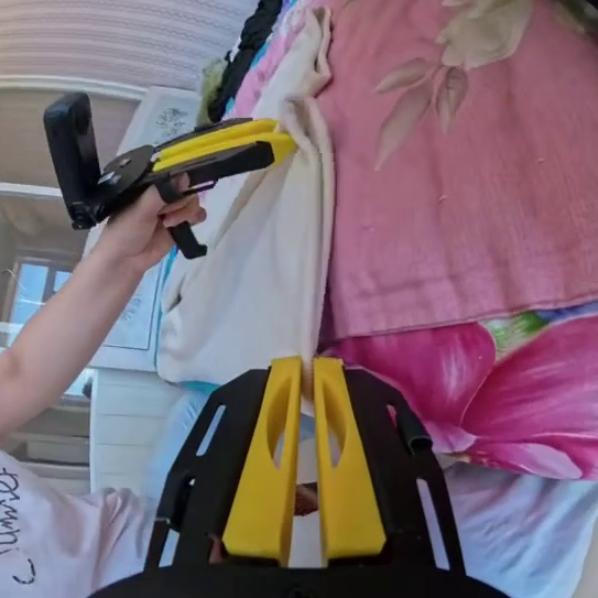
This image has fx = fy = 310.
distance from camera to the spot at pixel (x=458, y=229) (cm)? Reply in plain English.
Relative to the camera, the spot at pixel (x=458, y=229) sits at a depth of 12.4 cm.

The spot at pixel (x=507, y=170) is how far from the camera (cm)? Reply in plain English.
The camera sees the spot at pixel (x=507, y=170) at a depth of 10.4 cm.

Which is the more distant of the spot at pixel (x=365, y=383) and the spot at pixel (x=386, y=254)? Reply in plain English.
From the camera's viewpoint, the farther of the spot at pixel (x=365, y=383) and the spot at pixel (x=386, y=254) is the spot at pixel (x=386, y=254).

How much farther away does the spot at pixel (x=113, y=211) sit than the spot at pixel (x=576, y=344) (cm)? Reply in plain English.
Along the viewing axis, the spot at pixel (x=113, y=211) lies beyond the spot at pixel (x=576, y=344) by 14.0 cm.

